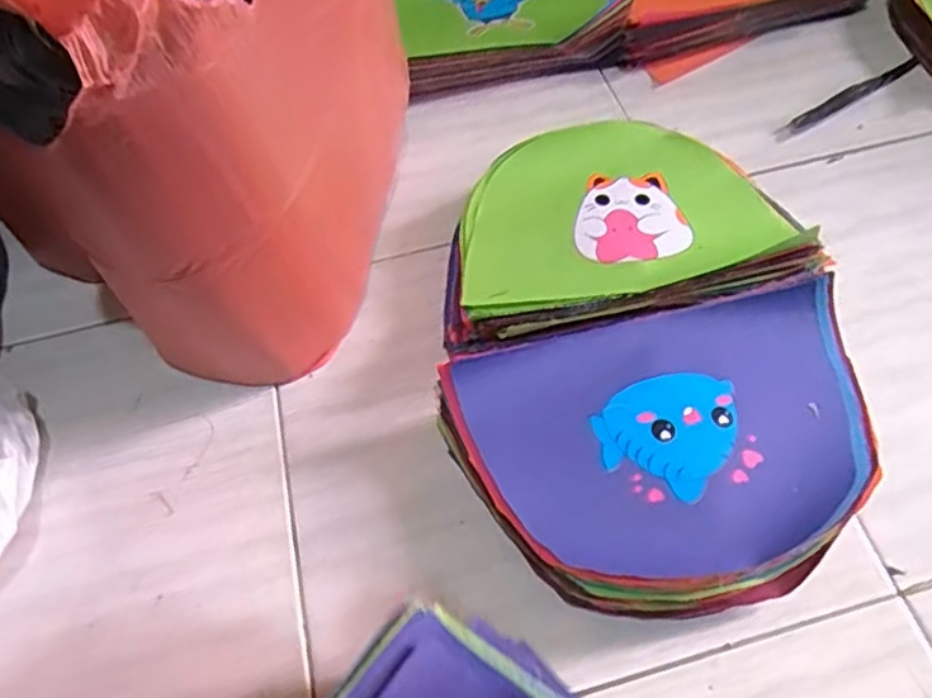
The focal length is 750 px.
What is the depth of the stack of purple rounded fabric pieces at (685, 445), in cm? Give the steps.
Edges: (477, 495), (866, 407)
Real size ~ 29.2 cm
Apparent size = sqrt((866 - 477)**2 + (495 - 407)**2) = 399 px
Distance from the camera = focal length * real size / apparent size = 750 * 29.2 / 399 = 54.9 cm
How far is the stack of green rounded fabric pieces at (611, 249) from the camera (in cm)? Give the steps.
Edges: (443, 314), (820, 237)
Real size ~ 34.1 cm
Apparent size = sqrt((820 - 443)**2 + (314 - 237)**2) = 385 px
Distance from the camera = focal length * real size / apparent size = 750 * 34.1 / 385 = 66.4 cm
